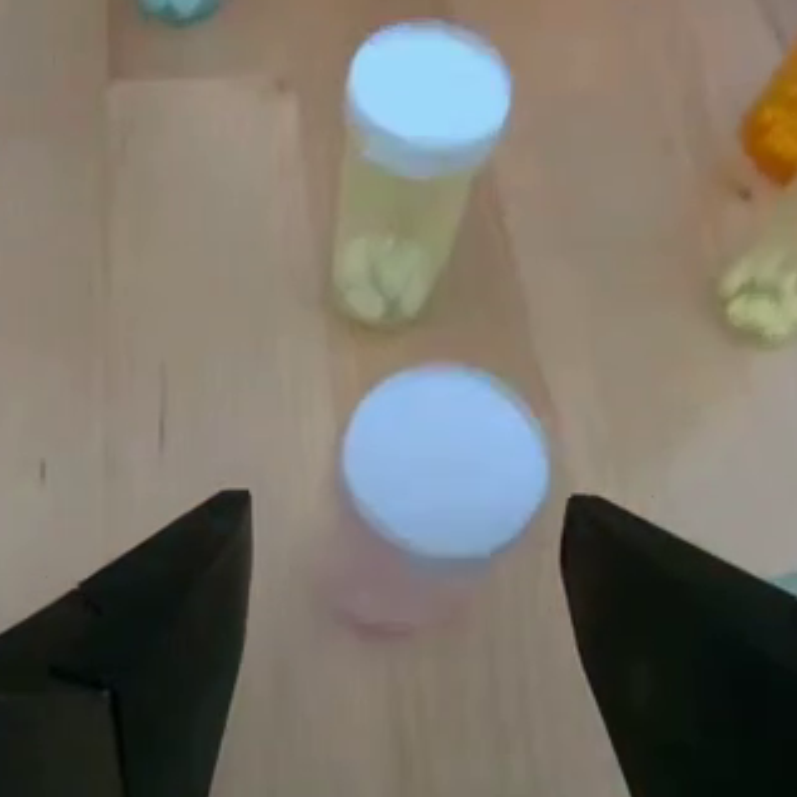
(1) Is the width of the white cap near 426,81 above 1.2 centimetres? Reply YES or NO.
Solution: YES
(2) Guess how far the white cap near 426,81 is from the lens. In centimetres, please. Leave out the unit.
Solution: 13.1
